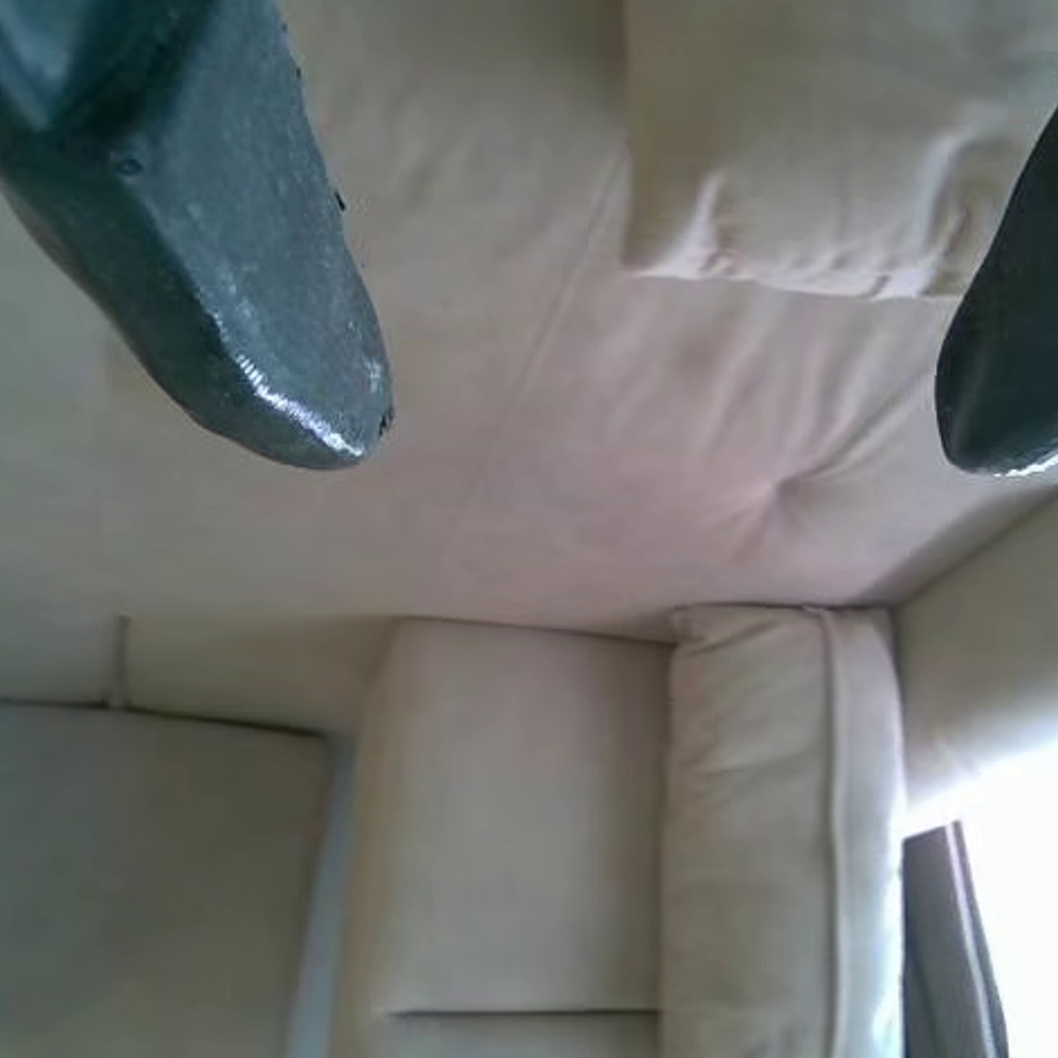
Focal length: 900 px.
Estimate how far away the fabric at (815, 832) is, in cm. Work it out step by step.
True span ≈ 26.0 cm
Edges: (663, 832), (899, 832)
Span in the image = 899 − 663 = 236 px
Distance from the camera = focal length × true span / span in the image = 900 × 26.0 / 236 = 99.2 cm
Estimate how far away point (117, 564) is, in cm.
88.0
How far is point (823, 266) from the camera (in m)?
0.440
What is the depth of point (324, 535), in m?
0.844
